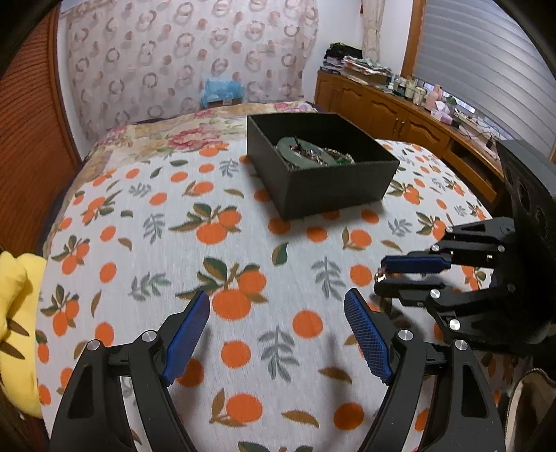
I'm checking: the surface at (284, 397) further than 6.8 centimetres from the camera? yes
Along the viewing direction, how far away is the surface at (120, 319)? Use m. Its depth is about 0.12 metres.
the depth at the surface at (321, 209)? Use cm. 20 centimetres or so.
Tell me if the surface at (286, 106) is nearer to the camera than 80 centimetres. no
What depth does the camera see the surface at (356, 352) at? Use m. 0.13 metres or so.
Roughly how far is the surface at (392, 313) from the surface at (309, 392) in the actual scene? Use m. About 0.09 metres.
